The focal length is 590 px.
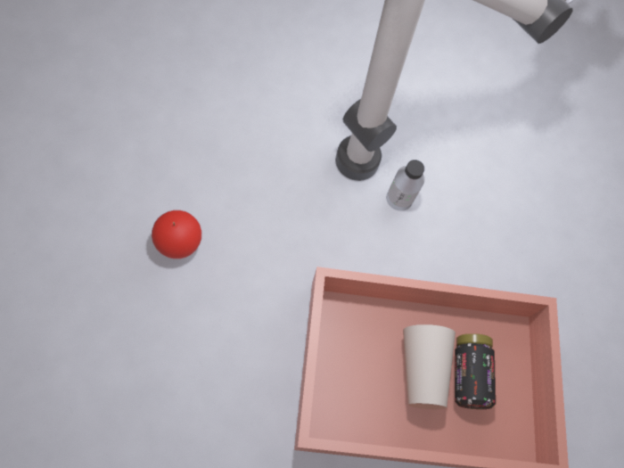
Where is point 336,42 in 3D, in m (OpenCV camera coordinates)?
(0.049, -0.382, 1.166)

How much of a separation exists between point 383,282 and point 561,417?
1.046 feet

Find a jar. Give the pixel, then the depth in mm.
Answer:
(474, 372), 867 mm

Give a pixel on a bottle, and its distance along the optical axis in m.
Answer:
(406, 185), 0.956 m

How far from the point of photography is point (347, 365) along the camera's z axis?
912mm

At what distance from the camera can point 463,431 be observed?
88.9 cm

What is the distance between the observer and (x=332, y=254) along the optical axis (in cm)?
98.6

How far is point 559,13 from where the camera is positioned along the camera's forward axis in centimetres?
77.2

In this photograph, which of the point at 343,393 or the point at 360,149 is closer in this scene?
the point at 343,393

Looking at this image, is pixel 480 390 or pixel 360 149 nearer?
pixel 480 390

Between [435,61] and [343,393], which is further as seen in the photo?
[435,61]

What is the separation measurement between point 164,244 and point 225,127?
0.894 ft

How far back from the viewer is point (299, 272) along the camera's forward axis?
3.173 ft

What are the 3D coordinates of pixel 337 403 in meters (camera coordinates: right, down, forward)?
(0.039, 0.256, 0.888)

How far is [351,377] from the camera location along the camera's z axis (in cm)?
90.5

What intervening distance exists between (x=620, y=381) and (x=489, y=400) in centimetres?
26.1

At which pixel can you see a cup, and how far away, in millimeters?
(428, 365), 851 millimeters

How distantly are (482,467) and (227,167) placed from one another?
0.625 m

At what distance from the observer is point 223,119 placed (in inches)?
42.09

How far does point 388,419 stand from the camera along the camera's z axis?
886mm
